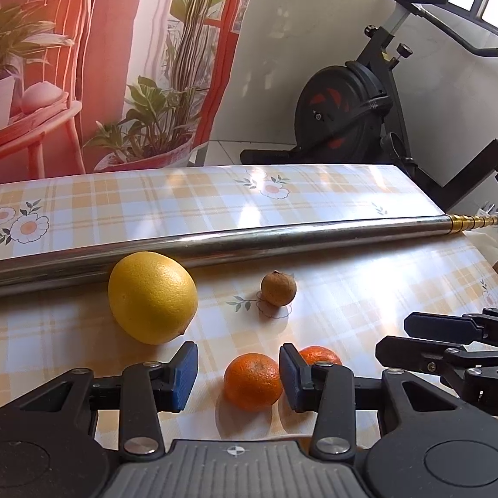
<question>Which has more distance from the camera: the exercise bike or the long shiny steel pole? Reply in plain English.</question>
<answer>Of the pair the long shiny steel pole and the exercise bike, the one farther out is the exercise bike.</answer>
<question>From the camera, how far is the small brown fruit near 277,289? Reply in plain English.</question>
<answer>The picture puts the small brown fruit near 277,289 at a depth of 0.249m.</answer>
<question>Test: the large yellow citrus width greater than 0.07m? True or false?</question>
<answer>False</answer>
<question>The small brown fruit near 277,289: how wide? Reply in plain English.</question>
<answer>The estimated width of the small brown fruit near 277,289 is 0.028m.</answer>
